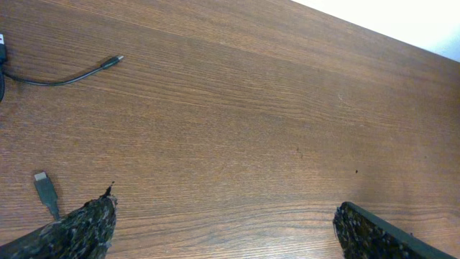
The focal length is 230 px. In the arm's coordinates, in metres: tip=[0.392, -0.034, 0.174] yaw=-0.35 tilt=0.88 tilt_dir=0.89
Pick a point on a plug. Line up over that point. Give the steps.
Plug: pixel (45, 188)
Going straight down, the gripper lands at: (167, 215)
Offset right in the image ≈ -0.116 m
Offset up in the image ≈ 0.021 m
Image right, in the arm's axes = (cos(yaw), sin(yaw)) = (cos(-0.35), sin(-0.35)) = (0.939, -0.343)
Image up, in the arm's axes = (-sin(yaw), cos(yaw)) = (0.343, 0.939)
Move = offset right * image right + offset up * image up = -0.116 * (0.939, -0.343) + 0.021 * (0.343, 0.939) = (-0.102, 0.060) m
Target = tip + move = (0.392, -0.034) + (-0.102, 0.060) = (0.290, 0.026) m
Distance to move = sqrt((-0.102)^2 + 0.060^2) = 0.118 m
Already lined up (within 0.02 m)? 0.118 >= 0.02, so no
